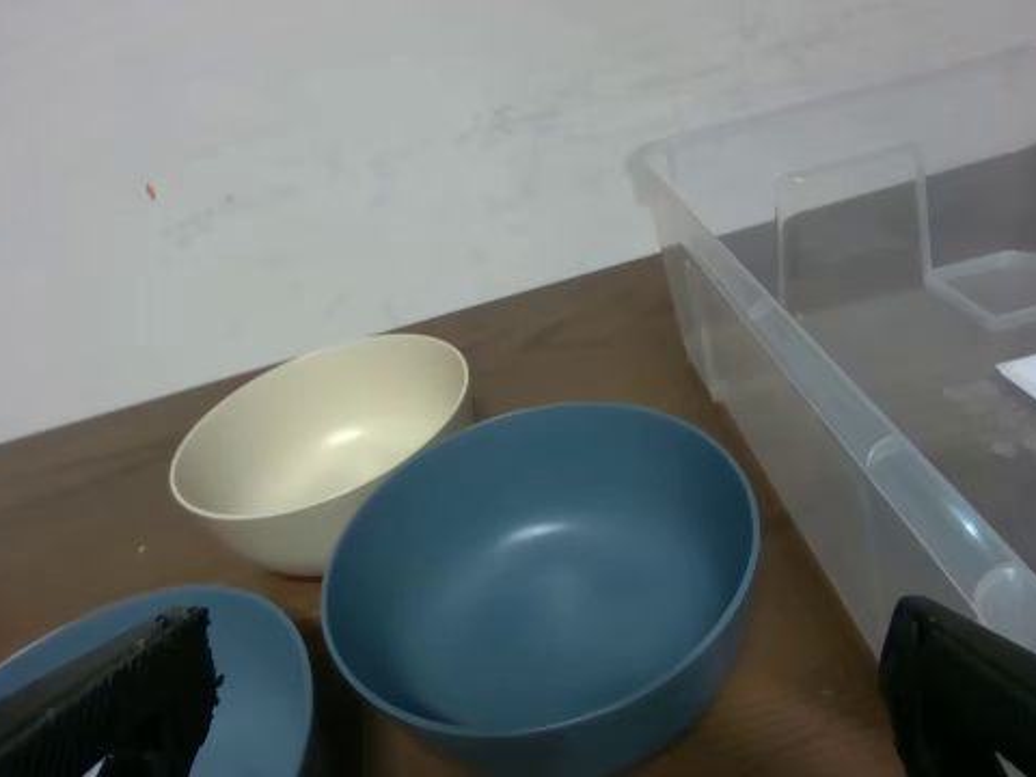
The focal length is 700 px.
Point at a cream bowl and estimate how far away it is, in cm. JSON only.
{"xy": [296, 445], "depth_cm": 45.2}
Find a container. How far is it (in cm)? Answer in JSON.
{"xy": [944, 223], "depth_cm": 45.4}
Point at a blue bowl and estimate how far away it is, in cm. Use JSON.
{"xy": [536, 592], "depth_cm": 32.5}
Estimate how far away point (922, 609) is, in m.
0.083
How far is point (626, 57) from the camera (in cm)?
53.7
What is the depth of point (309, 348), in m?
0.607
